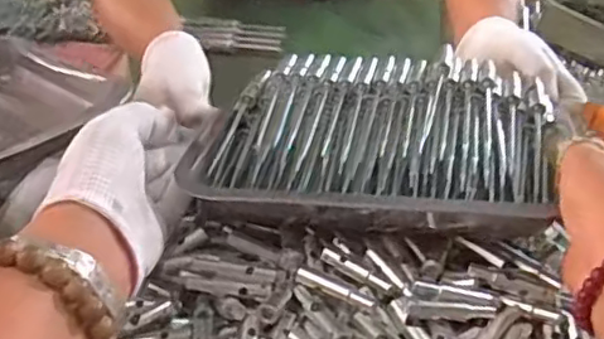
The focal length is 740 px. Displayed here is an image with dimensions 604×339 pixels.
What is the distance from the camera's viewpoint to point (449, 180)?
0.482m

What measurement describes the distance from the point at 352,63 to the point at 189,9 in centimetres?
64.3

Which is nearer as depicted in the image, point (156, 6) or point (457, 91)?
point (457, 91)

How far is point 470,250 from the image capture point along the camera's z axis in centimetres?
46.5

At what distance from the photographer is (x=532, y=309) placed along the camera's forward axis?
425 millimetres

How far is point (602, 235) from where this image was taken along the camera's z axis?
0.363m

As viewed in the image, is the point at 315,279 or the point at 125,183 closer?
the point at 125,183

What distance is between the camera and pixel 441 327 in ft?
1.357

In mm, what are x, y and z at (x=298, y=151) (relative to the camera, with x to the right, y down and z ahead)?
(-3, -12, 502)

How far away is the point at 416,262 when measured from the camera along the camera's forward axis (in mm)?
454

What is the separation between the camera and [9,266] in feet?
1.084

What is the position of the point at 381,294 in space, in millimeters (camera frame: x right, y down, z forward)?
(47, 74, 435)

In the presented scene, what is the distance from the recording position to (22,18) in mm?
966

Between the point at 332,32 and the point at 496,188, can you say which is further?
the point at 332,32

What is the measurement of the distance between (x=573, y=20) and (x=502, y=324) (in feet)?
1.729

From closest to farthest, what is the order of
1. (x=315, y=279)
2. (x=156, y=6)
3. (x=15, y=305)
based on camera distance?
(x=15, y=305) < (x=315, y=279) < (x=156, y=6)

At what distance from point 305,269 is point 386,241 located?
5.7 cm

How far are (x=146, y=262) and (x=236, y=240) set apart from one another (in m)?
0.091

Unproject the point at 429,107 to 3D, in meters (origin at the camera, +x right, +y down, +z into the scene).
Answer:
(0.089, -0.043, 0.511)

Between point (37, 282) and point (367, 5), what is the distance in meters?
0.757

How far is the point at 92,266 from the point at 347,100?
235mm

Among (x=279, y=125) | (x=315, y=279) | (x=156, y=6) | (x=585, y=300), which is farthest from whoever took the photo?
(x=156, y=6)

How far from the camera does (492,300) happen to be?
420 mm
